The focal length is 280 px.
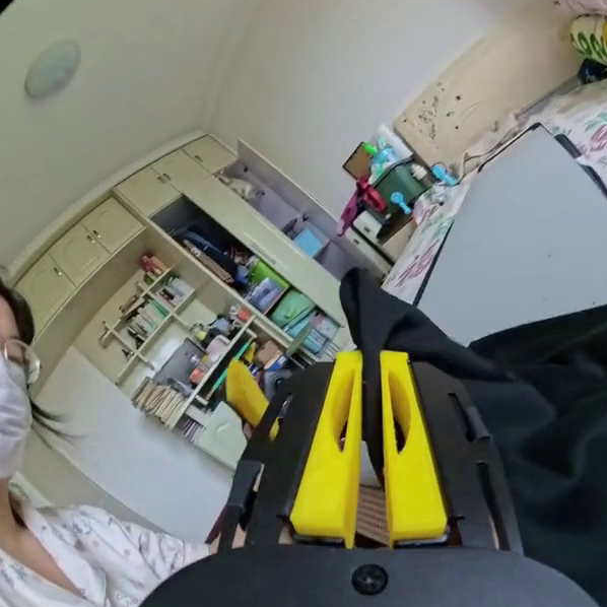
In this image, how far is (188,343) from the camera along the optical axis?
3.800m

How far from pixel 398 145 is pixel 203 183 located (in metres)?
2.692

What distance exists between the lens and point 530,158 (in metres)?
1.000

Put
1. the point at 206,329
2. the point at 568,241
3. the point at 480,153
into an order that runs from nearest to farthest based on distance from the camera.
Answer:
the point at 568,241
the point at 480,153
the point at 206,329

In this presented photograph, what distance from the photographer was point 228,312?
13.049 feet

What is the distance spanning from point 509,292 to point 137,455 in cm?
434.8

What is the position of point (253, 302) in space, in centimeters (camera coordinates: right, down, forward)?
(-66.8, -1.8, 383.1)

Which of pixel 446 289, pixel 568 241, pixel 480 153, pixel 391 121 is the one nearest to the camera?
pixel 568 241

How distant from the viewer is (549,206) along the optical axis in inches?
22.89

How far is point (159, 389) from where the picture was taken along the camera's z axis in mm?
3056

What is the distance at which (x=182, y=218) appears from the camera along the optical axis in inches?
163.36

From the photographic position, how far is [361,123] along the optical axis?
10.082 ft

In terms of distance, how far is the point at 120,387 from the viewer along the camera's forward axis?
3466 millimetres

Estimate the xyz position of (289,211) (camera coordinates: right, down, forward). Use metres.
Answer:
(-0.258, -1.471, 4.590)

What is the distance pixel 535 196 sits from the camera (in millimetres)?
695

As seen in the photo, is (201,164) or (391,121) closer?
(391,121)

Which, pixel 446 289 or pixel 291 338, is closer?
pixel 446 289

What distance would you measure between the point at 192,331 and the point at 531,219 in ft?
13.213

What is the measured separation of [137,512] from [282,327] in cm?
326.2

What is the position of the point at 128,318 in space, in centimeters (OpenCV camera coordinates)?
(-249.4, 10.2, 377.1)

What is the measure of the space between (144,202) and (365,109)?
9.752 ft

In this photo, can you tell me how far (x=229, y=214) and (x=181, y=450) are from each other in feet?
10.657

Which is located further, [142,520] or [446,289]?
[142,520]
